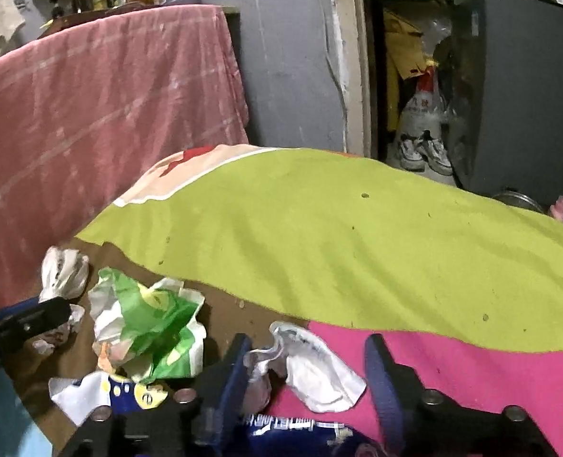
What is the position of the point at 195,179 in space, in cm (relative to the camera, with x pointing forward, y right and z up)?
(28.5, -8.6, 5.1)

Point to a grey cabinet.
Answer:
(536, 91)

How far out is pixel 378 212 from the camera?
196 mm

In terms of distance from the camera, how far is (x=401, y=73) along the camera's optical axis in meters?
1.234

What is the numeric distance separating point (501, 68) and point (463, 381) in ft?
3.169

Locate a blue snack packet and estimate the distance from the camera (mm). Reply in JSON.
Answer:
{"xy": [298, 442], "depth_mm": 75}

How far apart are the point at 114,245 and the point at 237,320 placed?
5.70 inches

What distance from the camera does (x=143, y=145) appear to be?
0.378 m

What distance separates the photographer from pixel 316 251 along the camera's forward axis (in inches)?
7.07

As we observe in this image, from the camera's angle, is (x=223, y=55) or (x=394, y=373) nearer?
(x=394, y=373)

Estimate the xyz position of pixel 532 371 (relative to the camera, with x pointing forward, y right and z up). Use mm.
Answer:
(82, 112, -60)

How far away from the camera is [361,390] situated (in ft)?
0.341

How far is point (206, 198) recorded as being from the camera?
25.4cm

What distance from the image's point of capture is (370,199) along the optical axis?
212 mm

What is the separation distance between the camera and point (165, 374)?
110mm

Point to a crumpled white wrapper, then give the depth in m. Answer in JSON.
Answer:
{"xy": [317, 376], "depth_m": 0.111}

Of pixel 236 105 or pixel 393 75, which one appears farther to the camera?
pixel 393 75

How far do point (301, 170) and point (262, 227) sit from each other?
8.4 cm

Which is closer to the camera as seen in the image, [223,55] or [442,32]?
[223,55]

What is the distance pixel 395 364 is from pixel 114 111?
0.407 meters
